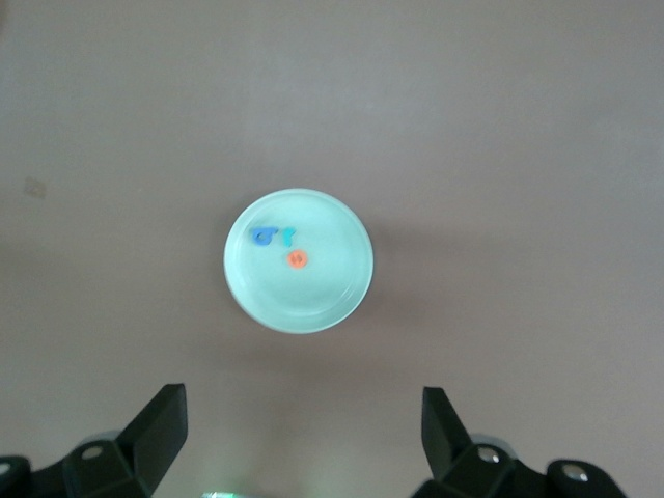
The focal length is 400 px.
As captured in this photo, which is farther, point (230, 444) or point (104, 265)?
point (230, 444)

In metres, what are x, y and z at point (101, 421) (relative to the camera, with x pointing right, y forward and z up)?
(-0.370, 0.630, -0.271)

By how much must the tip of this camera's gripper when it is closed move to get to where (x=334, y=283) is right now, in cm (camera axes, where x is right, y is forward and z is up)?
(1.1, 40.3, 1.3)

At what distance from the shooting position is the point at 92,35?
0.501 metres

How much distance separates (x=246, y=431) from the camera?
24.74 inches

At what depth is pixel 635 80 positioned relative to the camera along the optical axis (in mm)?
502

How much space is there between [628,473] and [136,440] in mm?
795

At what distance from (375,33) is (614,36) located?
0.295 m

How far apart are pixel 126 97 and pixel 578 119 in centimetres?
58.7

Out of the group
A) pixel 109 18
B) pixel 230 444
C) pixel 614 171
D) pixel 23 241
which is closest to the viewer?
pixel 109 18

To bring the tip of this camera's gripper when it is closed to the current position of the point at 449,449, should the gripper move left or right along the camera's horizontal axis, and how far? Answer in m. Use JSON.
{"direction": "right", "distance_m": 0.044}

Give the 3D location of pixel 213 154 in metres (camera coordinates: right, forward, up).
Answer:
(-0.161, 0.532, 0.128)

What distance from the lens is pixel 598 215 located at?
1.776 feet

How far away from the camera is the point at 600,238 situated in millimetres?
548

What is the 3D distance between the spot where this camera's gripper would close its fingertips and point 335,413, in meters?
0.493

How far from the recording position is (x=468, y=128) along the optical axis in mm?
519

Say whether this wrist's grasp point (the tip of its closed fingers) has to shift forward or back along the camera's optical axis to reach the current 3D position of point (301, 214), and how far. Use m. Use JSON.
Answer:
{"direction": "forward", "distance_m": 0.380}

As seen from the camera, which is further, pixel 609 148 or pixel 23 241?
pixel 23 241

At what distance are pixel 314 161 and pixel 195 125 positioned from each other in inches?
6.42

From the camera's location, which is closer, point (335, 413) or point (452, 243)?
point (452, 243)

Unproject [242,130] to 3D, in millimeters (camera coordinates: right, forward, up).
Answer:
(-121, 525, 158)

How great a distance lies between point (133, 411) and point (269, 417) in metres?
0.214

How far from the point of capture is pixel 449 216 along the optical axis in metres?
0.545

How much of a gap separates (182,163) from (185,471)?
1.613 feet

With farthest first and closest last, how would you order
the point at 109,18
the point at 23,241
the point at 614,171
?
the point at 23,241 > the point at 614,171 > the point at 109,18

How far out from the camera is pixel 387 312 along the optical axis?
1.899 ft

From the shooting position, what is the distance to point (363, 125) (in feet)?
1.708
